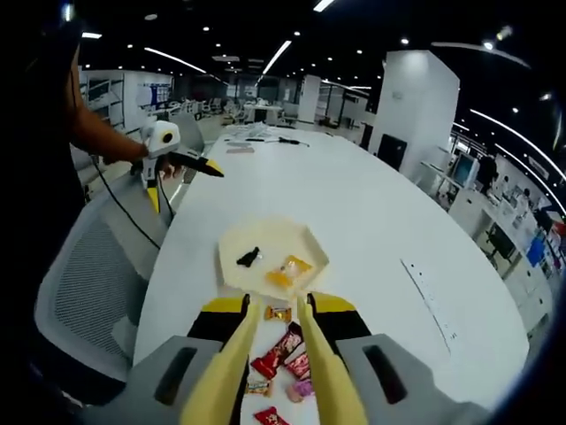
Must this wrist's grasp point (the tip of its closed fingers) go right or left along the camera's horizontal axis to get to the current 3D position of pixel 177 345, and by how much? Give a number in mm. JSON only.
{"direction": "left", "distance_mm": 51}

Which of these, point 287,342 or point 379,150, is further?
point 379,150

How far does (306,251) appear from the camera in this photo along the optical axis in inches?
15.50

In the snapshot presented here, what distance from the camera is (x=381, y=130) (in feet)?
8.912

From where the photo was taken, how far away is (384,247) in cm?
44.3

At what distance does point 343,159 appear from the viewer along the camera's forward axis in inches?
41.14

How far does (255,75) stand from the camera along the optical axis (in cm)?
535.7

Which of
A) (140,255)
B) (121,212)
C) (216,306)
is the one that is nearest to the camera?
(216,306)

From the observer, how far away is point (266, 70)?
5.213 metres

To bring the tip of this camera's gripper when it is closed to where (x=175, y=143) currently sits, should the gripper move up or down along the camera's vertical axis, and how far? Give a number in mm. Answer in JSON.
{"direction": "up", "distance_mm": 201}

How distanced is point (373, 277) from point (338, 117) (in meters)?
6.762

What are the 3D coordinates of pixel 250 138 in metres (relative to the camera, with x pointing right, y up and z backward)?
(-0.190, 0.479, -1.114)

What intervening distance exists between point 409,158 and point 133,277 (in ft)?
10.215

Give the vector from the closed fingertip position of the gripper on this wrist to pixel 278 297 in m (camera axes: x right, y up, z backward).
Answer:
(-0.015, -0.080, -0.157)

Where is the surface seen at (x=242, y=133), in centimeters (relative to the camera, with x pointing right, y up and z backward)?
(-26.0, 55.4, -118.6)

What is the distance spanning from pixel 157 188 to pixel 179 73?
7.961 metres

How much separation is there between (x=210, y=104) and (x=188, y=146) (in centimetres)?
605.0

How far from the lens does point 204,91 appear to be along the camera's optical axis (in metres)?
5.516

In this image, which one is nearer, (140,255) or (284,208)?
(140,255)

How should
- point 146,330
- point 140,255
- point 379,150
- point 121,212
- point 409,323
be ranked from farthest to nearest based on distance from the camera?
point 379,150 > point 140,255 > point 121,212 > point 409,323 > point 146,330

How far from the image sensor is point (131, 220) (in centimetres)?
30.7

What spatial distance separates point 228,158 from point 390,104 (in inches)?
120.96

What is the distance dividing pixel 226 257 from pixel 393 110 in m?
3.340

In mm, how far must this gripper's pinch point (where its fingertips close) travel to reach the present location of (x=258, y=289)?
199

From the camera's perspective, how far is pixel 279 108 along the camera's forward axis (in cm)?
495.7

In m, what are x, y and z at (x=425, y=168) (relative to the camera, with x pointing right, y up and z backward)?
(2.356, 0.734, -2.300)
